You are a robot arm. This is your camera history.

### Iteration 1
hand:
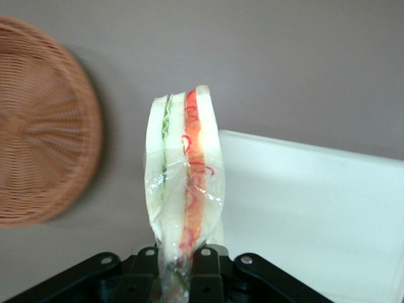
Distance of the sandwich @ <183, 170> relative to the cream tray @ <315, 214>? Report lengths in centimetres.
I'd say 33.0 cm.

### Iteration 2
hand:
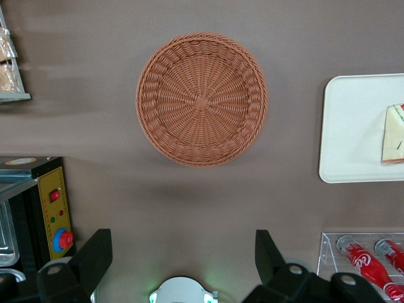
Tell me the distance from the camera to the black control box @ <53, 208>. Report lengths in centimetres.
The black control box @ <53, 208> sits about 58.5 cm away.
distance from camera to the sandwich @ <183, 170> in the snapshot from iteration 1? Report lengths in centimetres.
It's roughly 14.9 cm from the lens.
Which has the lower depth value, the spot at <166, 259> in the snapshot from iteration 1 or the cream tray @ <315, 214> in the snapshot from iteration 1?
Going with the spot at <166, 259> in the snapshot from iteration 1.

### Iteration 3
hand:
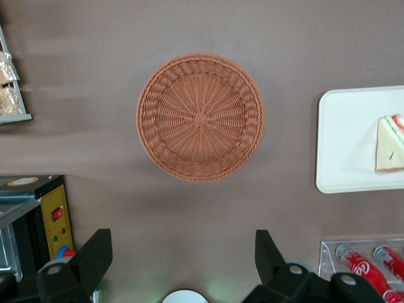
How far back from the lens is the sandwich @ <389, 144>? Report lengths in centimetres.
That's 59.2 cm.
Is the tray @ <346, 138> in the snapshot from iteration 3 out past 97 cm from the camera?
No
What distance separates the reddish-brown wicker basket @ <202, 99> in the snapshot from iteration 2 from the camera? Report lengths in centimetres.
Maybe 58.3 cm.
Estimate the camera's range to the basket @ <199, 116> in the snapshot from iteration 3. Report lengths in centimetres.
It's 60.1 cm away.
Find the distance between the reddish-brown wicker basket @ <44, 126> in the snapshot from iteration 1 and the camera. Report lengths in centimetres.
Maybe 37.6 cm.
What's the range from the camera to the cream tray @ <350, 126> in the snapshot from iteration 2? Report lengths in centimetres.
Somewhere near 60.2 cm.
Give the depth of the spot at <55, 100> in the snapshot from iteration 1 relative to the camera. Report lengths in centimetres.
36.9 cm, roughly.
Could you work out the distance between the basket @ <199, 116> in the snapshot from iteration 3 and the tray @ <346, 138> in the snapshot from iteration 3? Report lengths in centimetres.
Best guess: 38.2 cm.
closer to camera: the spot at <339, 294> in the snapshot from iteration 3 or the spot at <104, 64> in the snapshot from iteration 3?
The nearer one is the spot at <339, 294> in the snapshot from iteration 3.
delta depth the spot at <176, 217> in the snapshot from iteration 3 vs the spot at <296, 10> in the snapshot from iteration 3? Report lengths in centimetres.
10.7 cm farther.
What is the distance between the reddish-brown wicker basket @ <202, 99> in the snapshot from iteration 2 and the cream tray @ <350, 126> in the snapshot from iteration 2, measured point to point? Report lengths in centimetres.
Approximately 37.2 cm.
